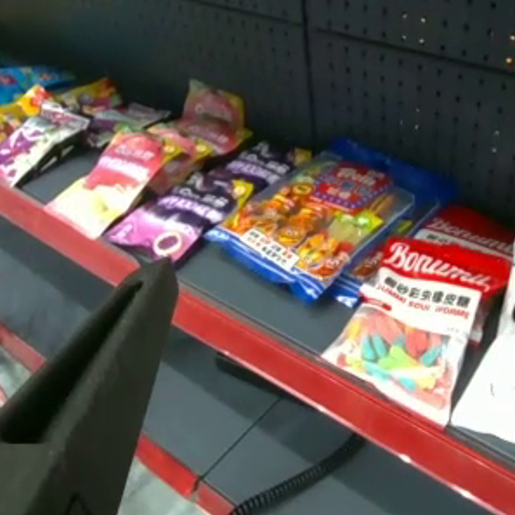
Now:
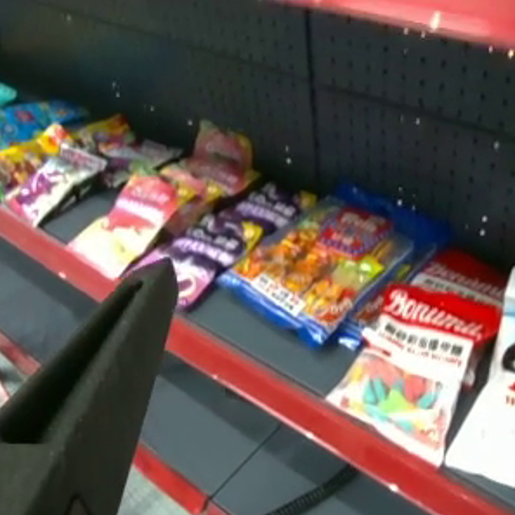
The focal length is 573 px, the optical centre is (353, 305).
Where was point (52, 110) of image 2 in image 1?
[35, 74]
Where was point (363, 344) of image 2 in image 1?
[361, 299]
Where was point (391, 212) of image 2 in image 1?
[390, 166]
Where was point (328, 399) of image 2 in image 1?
[324, 357]
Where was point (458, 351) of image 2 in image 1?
[465, 302]
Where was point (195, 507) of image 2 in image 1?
[185, 488]
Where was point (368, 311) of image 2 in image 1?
[366, 266]
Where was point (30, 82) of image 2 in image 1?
[14, 49]
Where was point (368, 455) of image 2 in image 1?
[367, 415]
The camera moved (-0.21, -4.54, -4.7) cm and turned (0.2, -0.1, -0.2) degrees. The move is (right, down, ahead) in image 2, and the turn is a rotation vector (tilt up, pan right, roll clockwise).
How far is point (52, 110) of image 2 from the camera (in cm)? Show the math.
Match in image 1: (35, 74)
Lens distortion: too large to triangulate
Estimated depth ≈ 103.7 cm
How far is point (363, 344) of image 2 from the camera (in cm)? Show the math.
Match in image 1: (361, 299)
Lens distortion: small
With the camera's turn undone = (361, 299) rotated by (-0.2, 0.1, 0.2) degrees = (362, 301)
Parallax in y = 301 - 344 = -43 px
Pixels from centre = 301 - 305 = -4 px
Depth = (focal length * move down - pixels from centre * move ahead) / parallax = (573 * (-4.54) - (-4) * (-4.7)) / (-43) = (-2601.42 - 18.8) / (-43) = -2620.22 / (-43) = 60.9 cm
